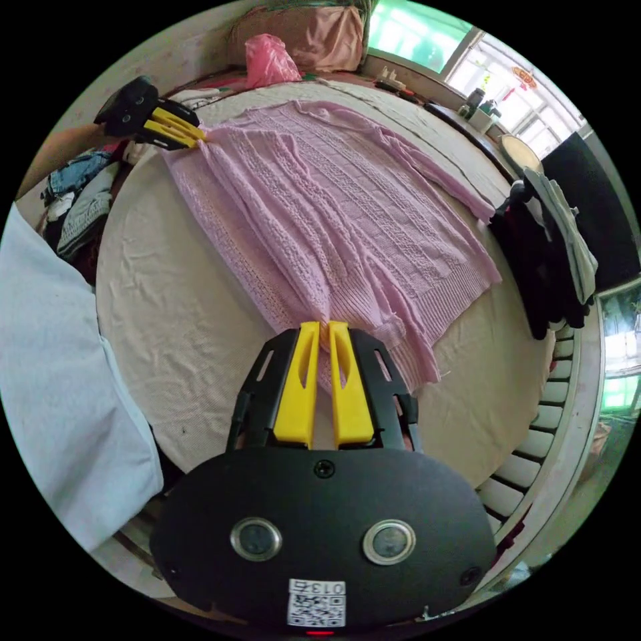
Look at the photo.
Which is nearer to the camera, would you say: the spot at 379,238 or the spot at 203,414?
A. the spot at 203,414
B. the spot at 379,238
A
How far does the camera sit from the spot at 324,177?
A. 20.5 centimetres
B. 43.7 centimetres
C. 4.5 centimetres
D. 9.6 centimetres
A
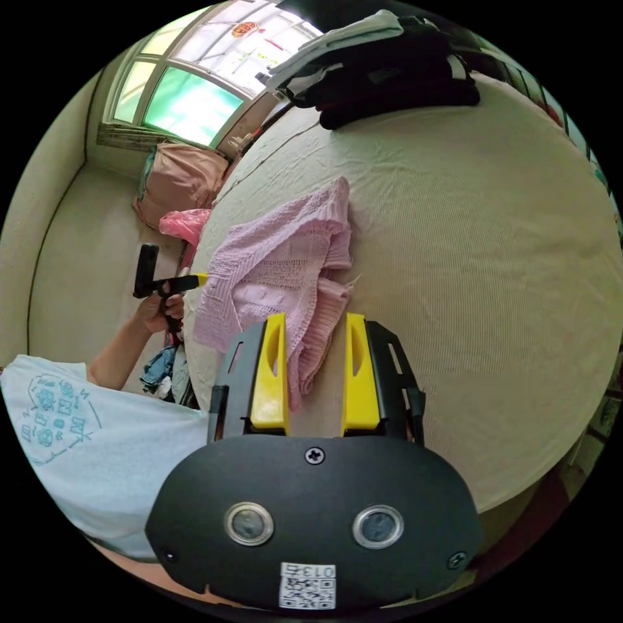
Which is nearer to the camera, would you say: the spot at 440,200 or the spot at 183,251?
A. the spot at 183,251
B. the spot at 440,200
B
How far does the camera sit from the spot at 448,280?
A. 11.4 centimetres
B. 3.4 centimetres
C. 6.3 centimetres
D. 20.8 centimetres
A
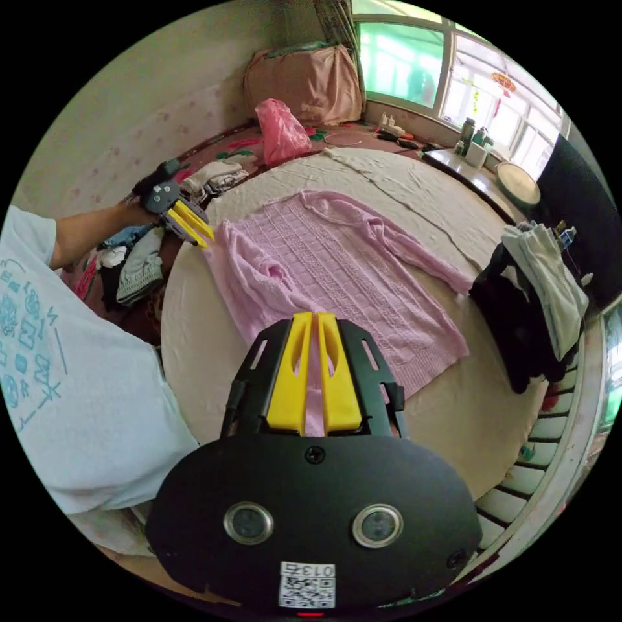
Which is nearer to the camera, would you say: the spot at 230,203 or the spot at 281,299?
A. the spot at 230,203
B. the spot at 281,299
B
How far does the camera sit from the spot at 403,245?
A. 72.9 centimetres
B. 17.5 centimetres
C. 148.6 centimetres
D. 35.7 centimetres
D
